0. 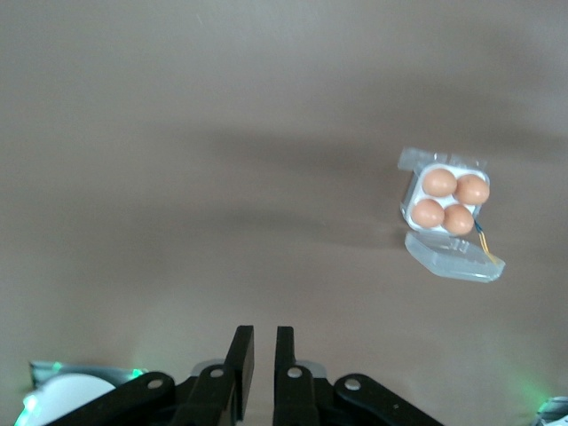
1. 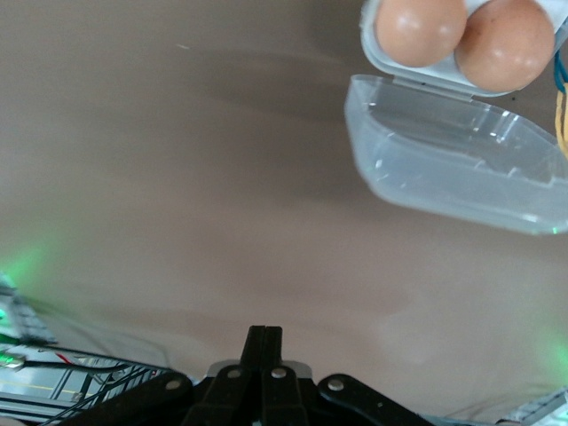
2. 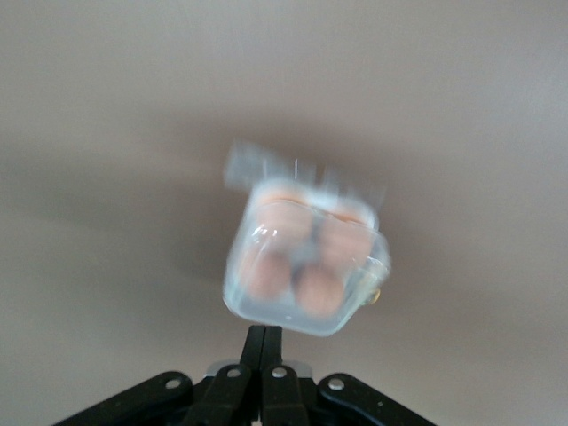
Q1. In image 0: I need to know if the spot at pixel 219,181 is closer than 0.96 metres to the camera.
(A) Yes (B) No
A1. (A)

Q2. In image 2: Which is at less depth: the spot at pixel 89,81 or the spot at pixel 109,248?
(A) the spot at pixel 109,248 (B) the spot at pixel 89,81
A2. (B)

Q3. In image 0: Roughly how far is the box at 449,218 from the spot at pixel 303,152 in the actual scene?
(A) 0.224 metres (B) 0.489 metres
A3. (A)

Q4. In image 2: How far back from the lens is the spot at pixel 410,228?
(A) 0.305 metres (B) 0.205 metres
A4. (A)

